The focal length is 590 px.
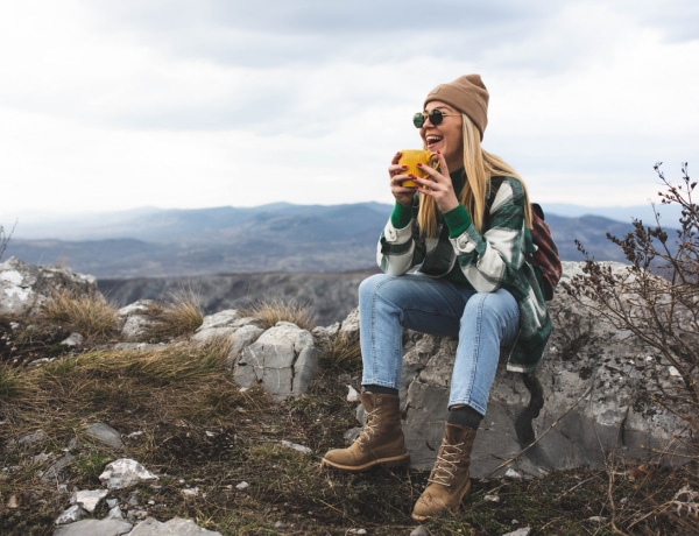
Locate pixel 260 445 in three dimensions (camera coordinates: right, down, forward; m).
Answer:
(-0.56, 1.12, 3.72)

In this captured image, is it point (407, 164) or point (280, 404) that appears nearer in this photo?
point (407, 164)

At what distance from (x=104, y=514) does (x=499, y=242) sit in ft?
7.85

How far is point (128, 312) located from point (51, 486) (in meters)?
3.59

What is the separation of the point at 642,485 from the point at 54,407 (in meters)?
3.49

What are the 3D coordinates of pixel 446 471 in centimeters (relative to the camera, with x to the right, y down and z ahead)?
(48, 101, 293)

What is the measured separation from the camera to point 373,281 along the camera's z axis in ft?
11.6

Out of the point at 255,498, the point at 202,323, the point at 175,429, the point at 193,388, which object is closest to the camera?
the point at 255,498

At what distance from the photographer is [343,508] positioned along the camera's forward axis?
294 centimetres

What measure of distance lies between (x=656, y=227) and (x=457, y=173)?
1.12 meters

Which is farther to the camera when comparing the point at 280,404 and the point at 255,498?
the point at 280,404

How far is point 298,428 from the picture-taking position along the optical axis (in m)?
4.12

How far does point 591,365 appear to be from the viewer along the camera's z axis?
373 centimetres

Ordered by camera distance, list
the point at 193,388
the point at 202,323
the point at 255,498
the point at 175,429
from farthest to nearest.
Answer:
1. the point at 202,323
2. the point at 193,388
3. the point at 175,429
4. the point at 255,498

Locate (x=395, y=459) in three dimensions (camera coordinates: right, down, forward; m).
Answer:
(0.26, 1.09, 3.36)

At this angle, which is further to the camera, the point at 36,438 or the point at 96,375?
the point at 96,375

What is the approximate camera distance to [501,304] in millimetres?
3117

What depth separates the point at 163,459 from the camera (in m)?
3.41

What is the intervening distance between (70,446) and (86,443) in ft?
0.33

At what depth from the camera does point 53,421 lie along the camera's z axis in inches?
144

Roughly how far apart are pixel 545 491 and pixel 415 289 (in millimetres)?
1286

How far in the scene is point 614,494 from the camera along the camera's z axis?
2.96 metres

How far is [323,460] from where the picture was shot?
3.32 m
